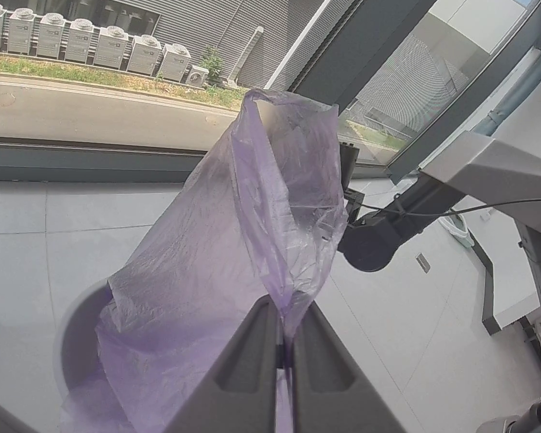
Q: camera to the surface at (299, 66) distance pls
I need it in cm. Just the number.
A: 64.6
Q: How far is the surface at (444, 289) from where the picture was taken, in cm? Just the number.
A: 133.3
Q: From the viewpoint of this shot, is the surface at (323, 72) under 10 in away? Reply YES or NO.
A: NO
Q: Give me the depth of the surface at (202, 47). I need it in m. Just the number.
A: 0.487
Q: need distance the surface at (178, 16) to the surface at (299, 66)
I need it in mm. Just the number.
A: 379
